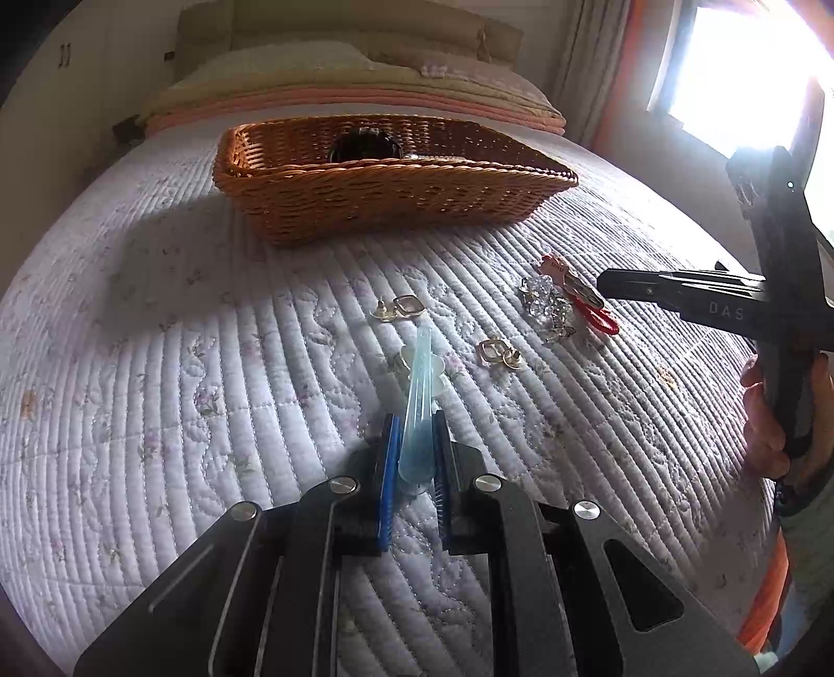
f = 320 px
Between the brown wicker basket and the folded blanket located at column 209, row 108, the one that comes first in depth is the brown wicker basket.
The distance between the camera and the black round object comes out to 0.212m.
